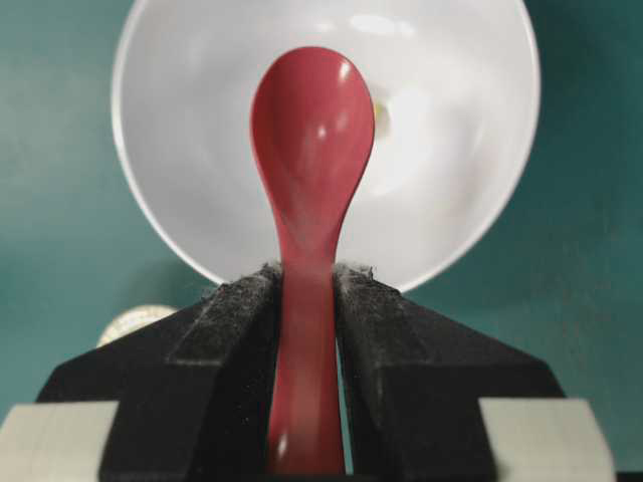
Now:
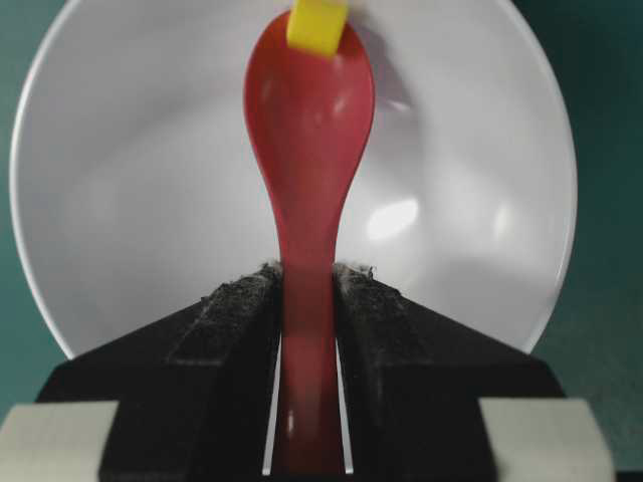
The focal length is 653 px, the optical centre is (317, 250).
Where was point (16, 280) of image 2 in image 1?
[107, 162]
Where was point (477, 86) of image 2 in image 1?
out of view
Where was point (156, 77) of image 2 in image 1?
out of view
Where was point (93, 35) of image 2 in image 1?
out of view
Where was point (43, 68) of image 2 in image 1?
out of view
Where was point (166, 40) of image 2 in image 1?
out of view
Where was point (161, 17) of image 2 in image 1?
out of view
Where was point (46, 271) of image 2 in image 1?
[149, 115]
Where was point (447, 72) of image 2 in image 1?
out of view
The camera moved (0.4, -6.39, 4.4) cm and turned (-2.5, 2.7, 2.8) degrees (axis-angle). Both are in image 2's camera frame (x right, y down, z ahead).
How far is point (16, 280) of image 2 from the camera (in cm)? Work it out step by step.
Same point in image 1: (107, 162)
Lens distortion: small
With the camera's turn undone = (107, 162) rotated by (2.5, -2.7, -2.8) degrees = (66, 142)
Parallax in y = 142 − 280 = -138 px
Pixels from centre = 142 − 250 = -108 px
Depth = (focal length × move down − pixels from centre × move ahead) / parallax = (653 × (-6.39) − (-108) × 4.4) / (-138) = (-4172.67 − (-475.2)) / (-138) = -3697.47 / (-138) = 26.8 cm
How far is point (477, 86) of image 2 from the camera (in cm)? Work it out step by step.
Same point in image 1: out of view, so can't triangulate
Depth ≈ 19.3 cm
